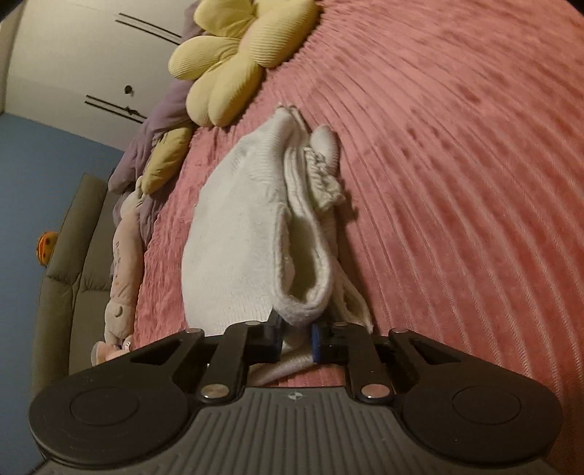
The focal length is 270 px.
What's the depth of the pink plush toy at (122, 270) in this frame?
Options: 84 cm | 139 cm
84 cm
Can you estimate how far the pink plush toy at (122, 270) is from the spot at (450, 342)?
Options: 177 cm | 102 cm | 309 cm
102 cm
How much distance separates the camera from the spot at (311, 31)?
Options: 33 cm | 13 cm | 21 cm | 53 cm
33 cm
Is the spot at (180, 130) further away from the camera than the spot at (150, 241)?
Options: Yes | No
No
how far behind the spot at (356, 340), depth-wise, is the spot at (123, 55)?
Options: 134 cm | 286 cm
134 cm
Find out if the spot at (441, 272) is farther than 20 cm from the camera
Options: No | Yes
No
